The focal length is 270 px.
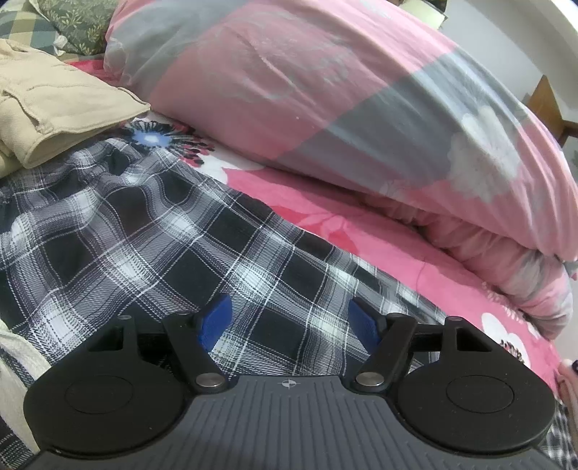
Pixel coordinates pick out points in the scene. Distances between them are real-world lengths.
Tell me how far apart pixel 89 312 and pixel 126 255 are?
38mm

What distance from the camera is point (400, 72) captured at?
0.733 ft

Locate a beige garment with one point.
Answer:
(54,109)

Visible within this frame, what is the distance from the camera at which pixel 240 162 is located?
1.002 feet

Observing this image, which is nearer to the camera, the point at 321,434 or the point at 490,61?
the point at 321,434

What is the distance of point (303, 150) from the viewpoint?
0.952ft

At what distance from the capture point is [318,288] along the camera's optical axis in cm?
19.6

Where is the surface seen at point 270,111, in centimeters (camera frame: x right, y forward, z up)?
(-2.0, 25.9, 13.1)

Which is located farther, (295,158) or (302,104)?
(295,158)

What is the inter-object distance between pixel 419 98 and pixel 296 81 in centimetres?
13.0

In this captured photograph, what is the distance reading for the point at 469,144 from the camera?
0.250 meters

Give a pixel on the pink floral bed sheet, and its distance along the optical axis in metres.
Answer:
(318, 203), 0.326 metres

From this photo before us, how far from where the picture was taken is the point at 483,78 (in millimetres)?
237

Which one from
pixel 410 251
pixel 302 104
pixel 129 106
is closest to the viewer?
pixel 129 106

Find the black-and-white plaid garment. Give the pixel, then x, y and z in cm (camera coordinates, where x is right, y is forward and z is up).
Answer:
(152, 231), at (-7.9, 14.2, 0.3)

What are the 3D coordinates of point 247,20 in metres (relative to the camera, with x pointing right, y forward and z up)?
(-0.045, 0.216, 0.230)

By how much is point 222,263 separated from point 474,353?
0.140m

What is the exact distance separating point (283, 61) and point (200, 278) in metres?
0.220

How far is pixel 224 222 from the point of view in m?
0.188

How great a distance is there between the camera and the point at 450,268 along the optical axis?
407 mm
